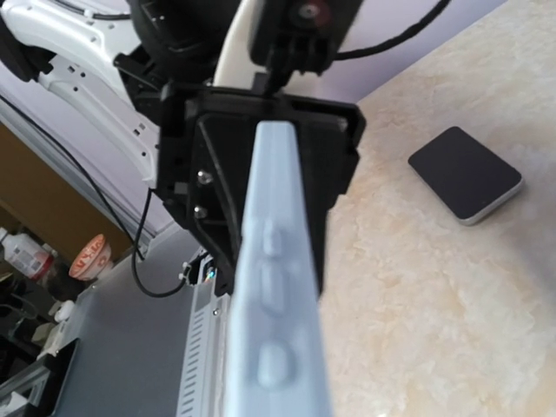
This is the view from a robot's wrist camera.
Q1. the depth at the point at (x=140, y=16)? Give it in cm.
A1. about 24.1 cm

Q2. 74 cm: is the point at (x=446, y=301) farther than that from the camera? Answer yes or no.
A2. no

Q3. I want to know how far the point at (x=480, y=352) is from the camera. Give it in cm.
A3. about 28.8 cm

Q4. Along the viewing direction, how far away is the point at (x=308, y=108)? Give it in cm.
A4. about 21.3 cm

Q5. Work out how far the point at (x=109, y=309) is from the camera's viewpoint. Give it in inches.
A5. about 30.7 in

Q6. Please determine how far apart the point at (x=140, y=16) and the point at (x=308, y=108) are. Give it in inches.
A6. about 4.6 in

